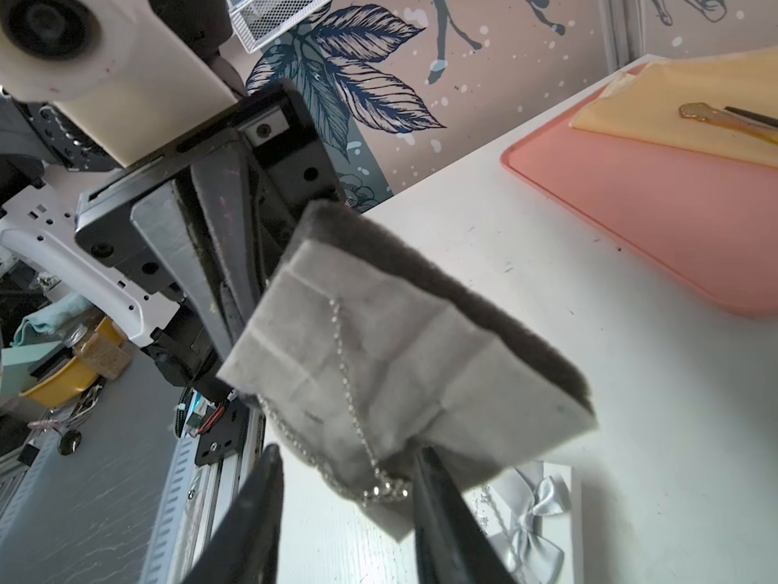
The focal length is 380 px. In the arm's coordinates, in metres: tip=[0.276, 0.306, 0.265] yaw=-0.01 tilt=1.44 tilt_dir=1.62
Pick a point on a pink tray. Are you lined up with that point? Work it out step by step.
Pink tray: pixel (758, 234)
Going straight down, the gripper lands at: (356, 472)
Error right in the image ≈ 0.284 m
Error up in the image ≈ 0.232 m
Image right, in the arm's axes = (cos(yaw), sin(yaw)) = (cos(-0.01), sin(-0.01)) = (1.000, -0.010)
Image up, in the arm's axes = (-sin(yaw), cos(yaw)) = (0.010, 1.000)
Move = error right · image right + error up · image up = 0.284 · (1.000, -0.010) + 0.232 · (0.010, 1.000) = (0.286, 0.229) m
Target = tip + move = (0.276, 0.306) + (0.286, 0.229) = (0.562, 0.535) m
Length of the move = √(0.286² + 0.229²) = 0.366 m
Lined up (within 0.02 m)? 0.366 ≥ 0.02, so no
